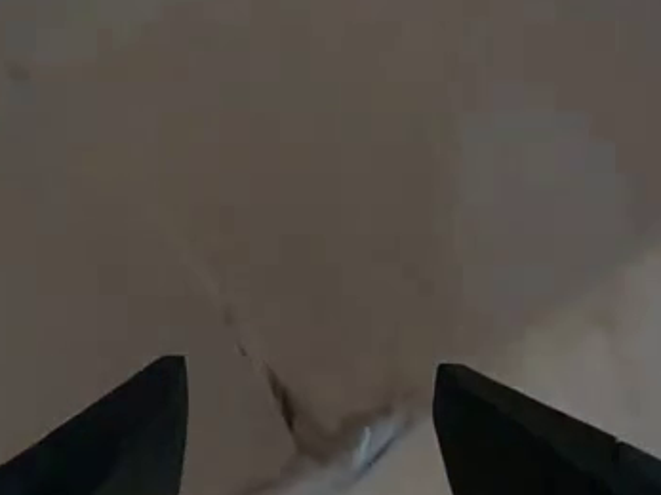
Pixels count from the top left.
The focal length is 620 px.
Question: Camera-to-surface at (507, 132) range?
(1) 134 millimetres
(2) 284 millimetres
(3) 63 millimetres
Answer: 2

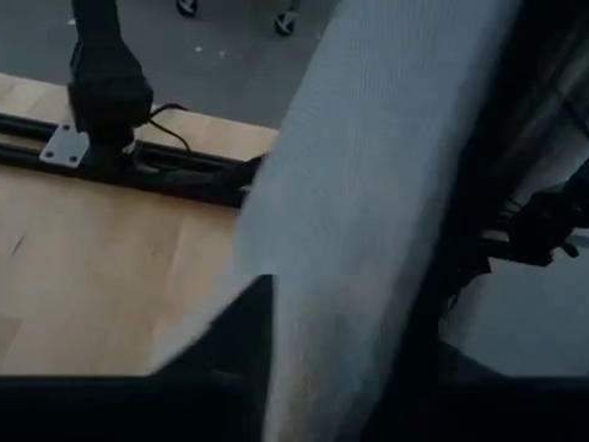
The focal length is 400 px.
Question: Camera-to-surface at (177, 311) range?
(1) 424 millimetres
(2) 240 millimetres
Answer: 1

